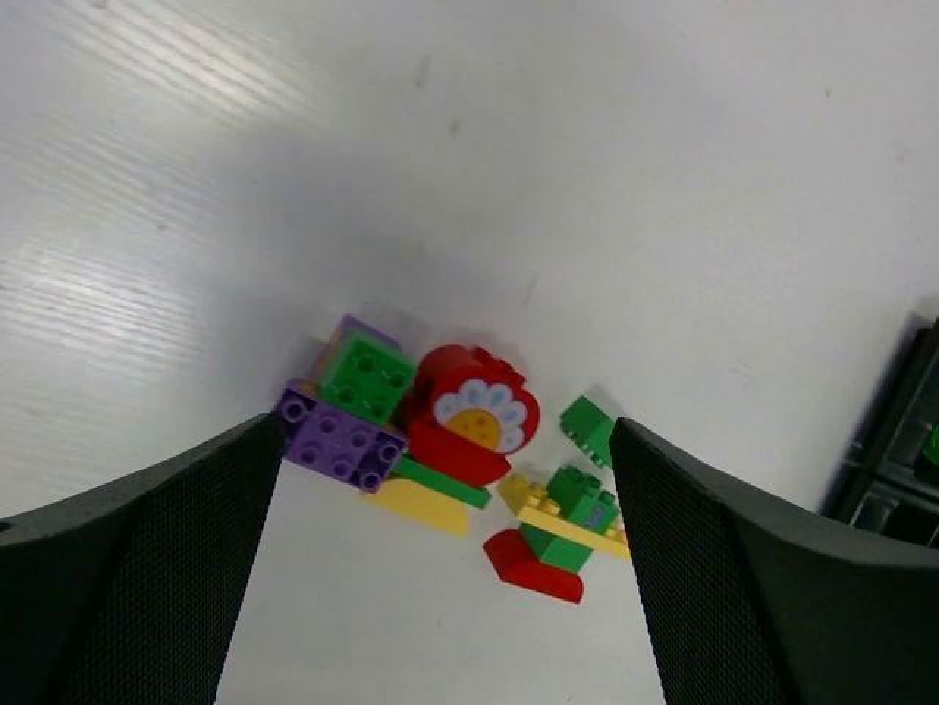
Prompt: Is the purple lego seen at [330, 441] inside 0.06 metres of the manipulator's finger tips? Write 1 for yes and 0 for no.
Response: 0

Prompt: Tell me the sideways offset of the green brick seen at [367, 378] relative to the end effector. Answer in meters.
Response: 0.038 metres left

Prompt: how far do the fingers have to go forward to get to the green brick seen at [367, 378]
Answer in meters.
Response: 0.069 metres

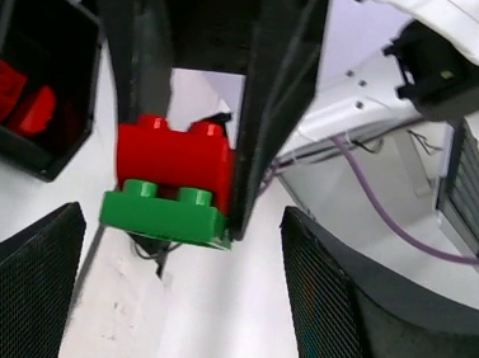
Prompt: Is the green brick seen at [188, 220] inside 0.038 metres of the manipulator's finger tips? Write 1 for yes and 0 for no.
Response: 1

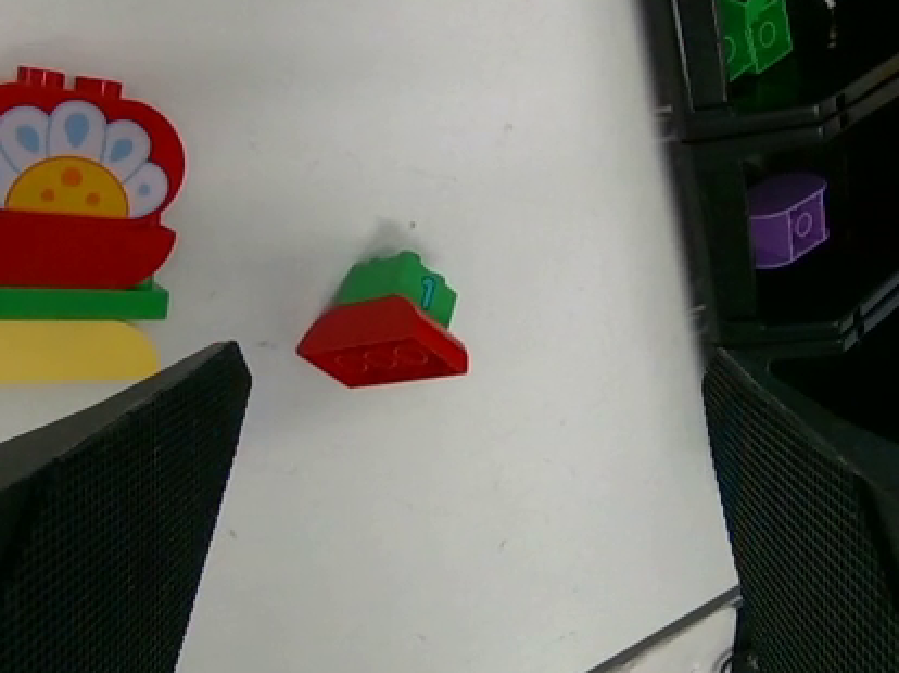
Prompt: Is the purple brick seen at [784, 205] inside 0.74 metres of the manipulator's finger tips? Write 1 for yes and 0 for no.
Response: 1

